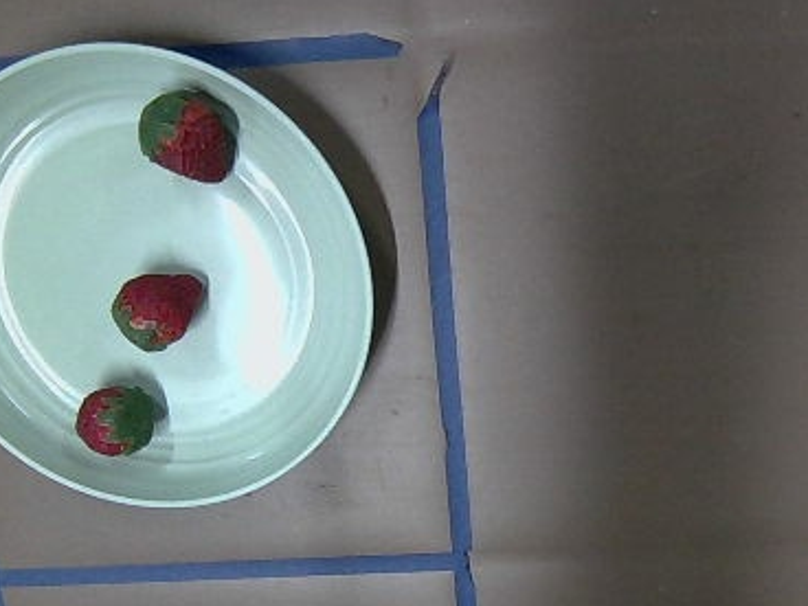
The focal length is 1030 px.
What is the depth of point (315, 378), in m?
0.459
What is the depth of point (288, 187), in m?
0.435
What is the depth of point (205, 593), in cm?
51.5
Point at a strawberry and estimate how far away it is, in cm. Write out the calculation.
Location: (189, 130)
Opposite edges: (139, 136), (236, 136)
Size in pixels = 236 - 139 = 97 px
True size: about 3.8 cm
Depth = focal length * true size / size in pixels = 1030 * 3.8 / 97 = 40.4 cm
